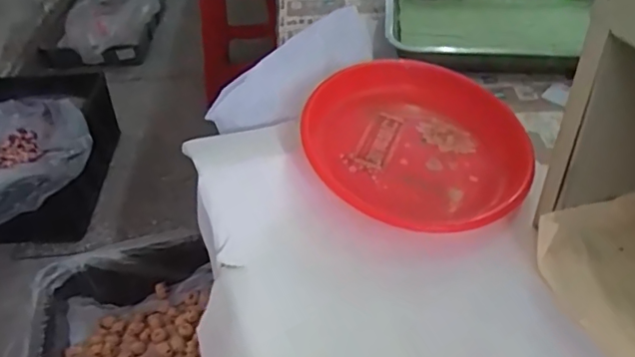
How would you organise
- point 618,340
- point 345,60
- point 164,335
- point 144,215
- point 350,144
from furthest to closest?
point 144,215 → point 164,335 → point 345,60 → point 350,144 → point 618,340

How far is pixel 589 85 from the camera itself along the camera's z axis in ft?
1.378

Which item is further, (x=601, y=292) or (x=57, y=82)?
(x=57, y=82)

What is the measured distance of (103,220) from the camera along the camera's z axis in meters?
1.639

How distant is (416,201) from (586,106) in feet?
0.568

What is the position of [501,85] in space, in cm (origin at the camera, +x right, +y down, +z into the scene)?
(23.5, -11.9, 71.4)

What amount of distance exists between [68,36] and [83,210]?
4.470 feet

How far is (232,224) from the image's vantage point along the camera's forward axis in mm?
536

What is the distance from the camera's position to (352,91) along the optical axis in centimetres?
63.2

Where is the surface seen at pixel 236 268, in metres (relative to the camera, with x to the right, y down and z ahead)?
(-0.073, 0.082, 0.505)

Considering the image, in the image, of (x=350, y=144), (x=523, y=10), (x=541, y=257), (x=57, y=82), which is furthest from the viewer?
(x=57, y=82)

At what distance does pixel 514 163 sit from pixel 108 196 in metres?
1.353

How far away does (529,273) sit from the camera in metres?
0.476

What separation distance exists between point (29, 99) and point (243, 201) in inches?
68.09

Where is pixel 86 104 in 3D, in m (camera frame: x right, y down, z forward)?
(-0.763, -0.246, 1.848)

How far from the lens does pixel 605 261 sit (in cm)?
48.1

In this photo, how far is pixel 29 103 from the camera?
1.969 metres

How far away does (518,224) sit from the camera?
1.683 ft

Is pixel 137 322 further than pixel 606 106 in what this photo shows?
Yes

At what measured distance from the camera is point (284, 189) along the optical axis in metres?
0.547

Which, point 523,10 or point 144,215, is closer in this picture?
point 523,10

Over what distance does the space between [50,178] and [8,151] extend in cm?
47.4

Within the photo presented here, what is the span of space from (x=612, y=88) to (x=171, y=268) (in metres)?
0.845
